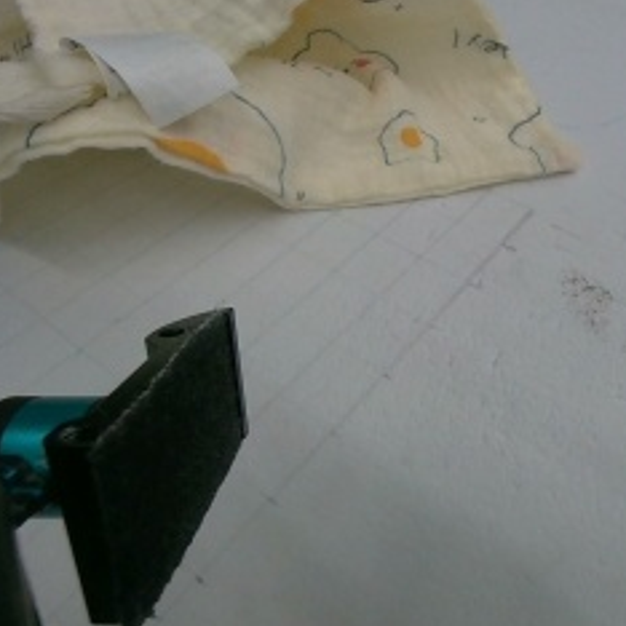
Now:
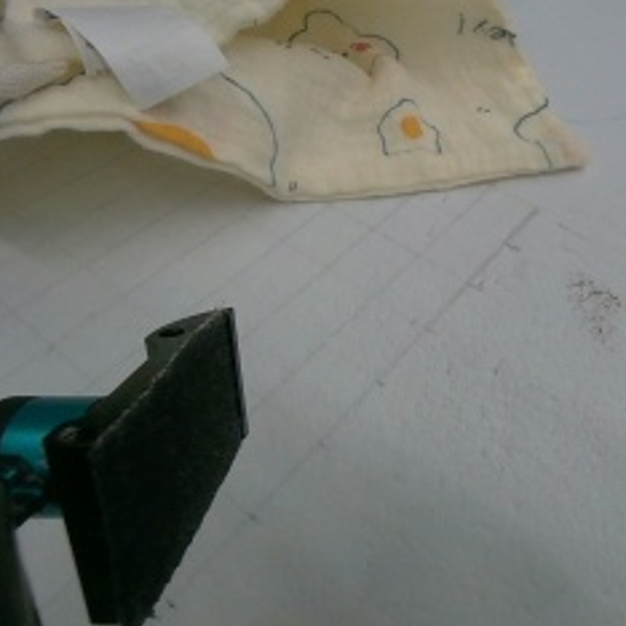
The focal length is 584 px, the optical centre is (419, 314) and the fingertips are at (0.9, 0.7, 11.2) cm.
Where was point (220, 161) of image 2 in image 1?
[233, 174]
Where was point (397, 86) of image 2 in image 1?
[396, 99]
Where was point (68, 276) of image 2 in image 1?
[93, 285]
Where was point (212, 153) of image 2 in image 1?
[225, 167]
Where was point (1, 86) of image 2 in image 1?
[33, 110]
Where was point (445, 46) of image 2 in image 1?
[441, 60]
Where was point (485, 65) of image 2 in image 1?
[480, 77]
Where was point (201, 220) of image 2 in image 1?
[215, 230]
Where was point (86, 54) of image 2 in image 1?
[109, 78]
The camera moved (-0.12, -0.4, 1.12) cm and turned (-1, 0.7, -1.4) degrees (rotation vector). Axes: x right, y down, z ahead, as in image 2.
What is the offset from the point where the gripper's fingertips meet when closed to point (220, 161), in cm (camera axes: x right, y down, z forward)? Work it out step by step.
Same point in image 1: (233, 174)
Lens distortion: small
With the camera's turn undone = (233, 174) rotated by (1, -0.7, 1.4) degrees = (228, 158)
Disparity in x = 228 - 220 = 8 px, too small to triangulate
Depth ~ 17.9 cm
Right of the camera = (x - centre x) * depth / focal length = (220 - 419) * 17.9 / 584 = -6.1 cm
Down from the camera = (y - centre y) * depth / focal length = (161 - 314) * 17.9 / 584 = -4.7 cm
From the fingertips = (right, down, depth) - fingertips = (-6.1, -4.7, 17.9) - (0.9, 0.7, 11.2) = (-7.0, -5.4, 6.7) cm
Is that point where the fingertips would close? no
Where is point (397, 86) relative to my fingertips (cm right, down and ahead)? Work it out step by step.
Same point in image 1: (396, 99)
Lens distortion: small
With the camera's turn undone = (396, 99) rotated by (1, -0.7, 1.4) degrees = (394, 87)
Disparity in x = 394 - 397 = -3 px, too small to triangulate
Depth ~ 24.8 cm
Right of the camera = (x - centre x) * depth / focal length = (397 - 419) * 24.8 / 584 = -0.9 cm
Down from the camera = (y - centre y) * depth / focal length = (86 - 314) * 24.8 / 584 = -9.7 cm
From the fingertips = (right, down, depth) - fingertips = (-0.9, -9.7, 24.8) - (0.9, 0.7, 11.2) = (-1.8, -10.4, 13.6) cm
Is that point where the fingertips would close? no
